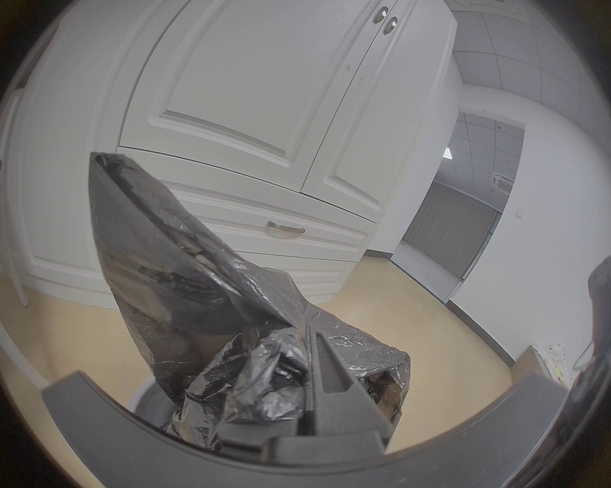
### Can you tell me whether the spot at pixel (351, 278) or the spot at pixel (245, 250) is closer to the camera?
The spot at pixel (245, 250).

### Can you tell me whether the spot at pixel (394, 175) or the spot at pixel (213, 159) is closer to the camera?
The spot at pixel (213, 159).

### Can you tell me whether the spot at pixel (375, 323) or the spot at pixel (209, 163) is closer to the camera?
The spot at pixel (209, 163).

### What distance separates the spot at pixel (213, 159) from the spot at pixel (351, 278)?
108.5 centimeters.

### is the spot at pixel (373, 354) further away than 20 centimeters from cam
No.

